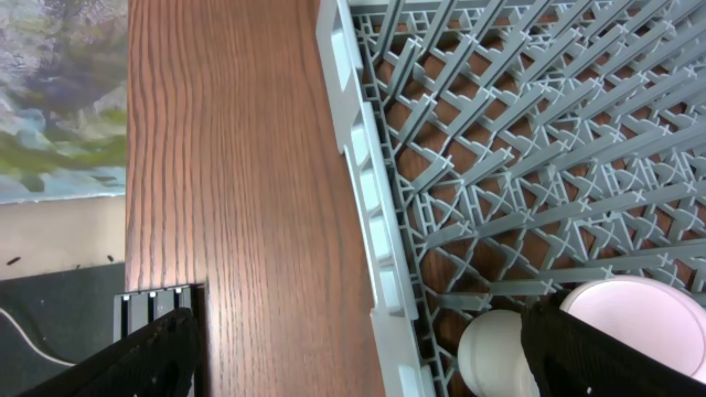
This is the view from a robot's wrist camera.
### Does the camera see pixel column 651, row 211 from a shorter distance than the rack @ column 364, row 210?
No

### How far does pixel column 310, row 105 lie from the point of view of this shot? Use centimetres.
37.9 centimetres

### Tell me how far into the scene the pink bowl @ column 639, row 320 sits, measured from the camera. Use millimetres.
259 millimetres

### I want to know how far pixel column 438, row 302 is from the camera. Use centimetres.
31.5 centimetres

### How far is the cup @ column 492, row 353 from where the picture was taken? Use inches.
9.2 inches

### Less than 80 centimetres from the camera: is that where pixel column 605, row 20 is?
Yes

